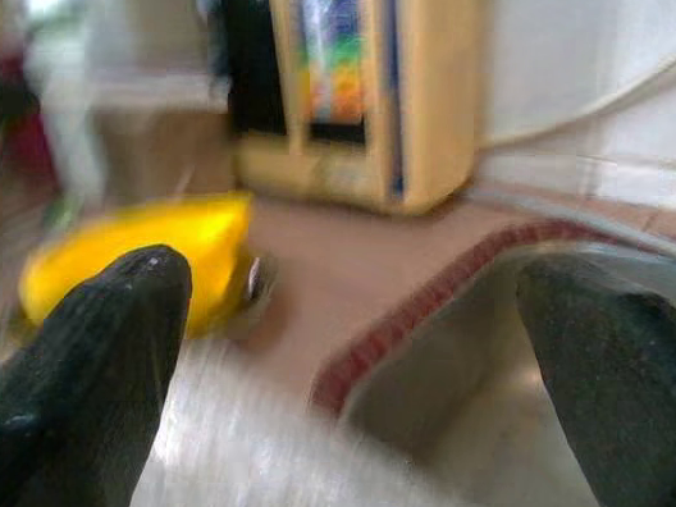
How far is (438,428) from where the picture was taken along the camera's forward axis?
1.248ft

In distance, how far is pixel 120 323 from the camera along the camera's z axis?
6.8 centimetres

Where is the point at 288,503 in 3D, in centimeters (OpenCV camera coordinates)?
(-1.6, 8.2, 16.7)

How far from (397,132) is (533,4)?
18.7 centimetres

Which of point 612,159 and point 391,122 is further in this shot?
point 612,159

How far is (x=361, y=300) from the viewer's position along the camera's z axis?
0.348 metres

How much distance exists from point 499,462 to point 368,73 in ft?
1.045

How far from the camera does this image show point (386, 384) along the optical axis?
31.3cm

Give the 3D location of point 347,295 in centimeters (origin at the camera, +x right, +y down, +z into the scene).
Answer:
(0.6, 2.8, 35.5)

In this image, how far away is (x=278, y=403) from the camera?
202mm

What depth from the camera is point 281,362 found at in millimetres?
294

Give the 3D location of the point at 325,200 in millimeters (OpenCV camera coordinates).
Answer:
(-13, -54, 520)

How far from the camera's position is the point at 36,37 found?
1.718ft

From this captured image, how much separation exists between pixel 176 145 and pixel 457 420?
340 millimetres

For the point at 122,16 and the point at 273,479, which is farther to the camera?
the point at 122,16

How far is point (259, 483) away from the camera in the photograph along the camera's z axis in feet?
0.574

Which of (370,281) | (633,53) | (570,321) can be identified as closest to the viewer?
(570,321)

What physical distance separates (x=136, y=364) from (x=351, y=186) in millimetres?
386

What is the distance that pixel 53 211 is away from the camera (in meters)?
0.561

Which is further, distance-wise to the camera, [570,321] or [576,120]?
[576,120]

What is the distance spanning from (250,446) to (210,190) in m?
0.357

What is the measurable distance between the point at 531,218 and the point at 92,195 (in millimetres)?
463

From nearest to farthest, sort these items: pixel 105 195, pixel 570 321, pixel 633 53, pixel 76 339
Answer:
1. pixel 76 339
2. pixel 570 321
3. pixel 633 53
4. pixel 105 195
